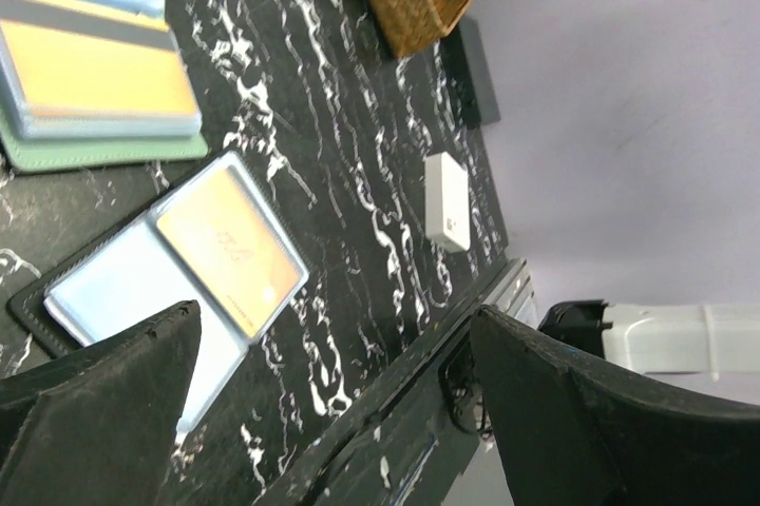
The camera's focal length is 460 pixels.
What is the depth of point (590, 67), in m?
0.645
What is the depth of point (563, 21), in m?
0.647
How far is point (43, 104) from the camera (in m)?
0.188
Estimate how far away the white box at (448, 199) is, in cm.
53.7
